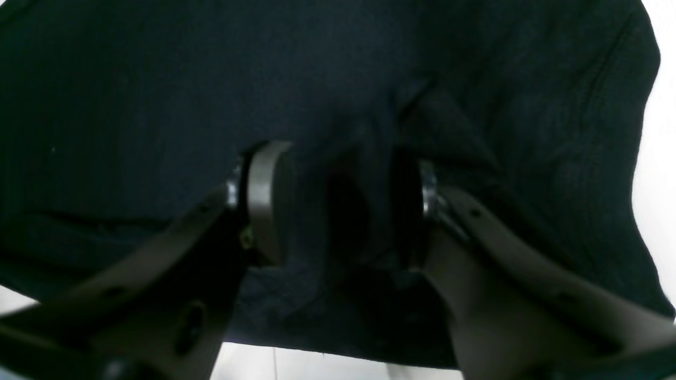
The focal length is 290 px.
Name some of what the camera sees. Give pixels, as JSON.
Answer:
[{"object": "T-shirt", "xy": [132, 95]}]

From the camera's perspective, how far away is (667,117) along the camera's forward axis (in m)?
0.137

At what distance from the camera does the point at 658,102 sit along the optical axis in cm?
13.8

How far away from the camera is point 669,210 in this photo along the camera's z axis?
0.138 meters

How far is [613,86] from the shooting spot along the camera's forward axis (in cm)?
12.9

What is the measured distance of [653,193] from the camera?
13.7 centimetres
